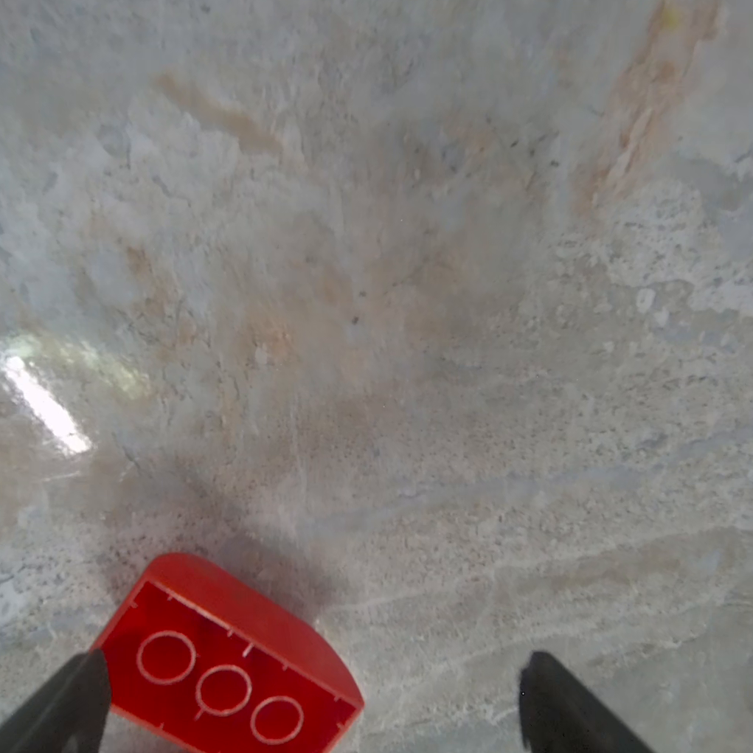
The span of the red lego near (x=223, y=671) along its longest direction is 0.063 m.
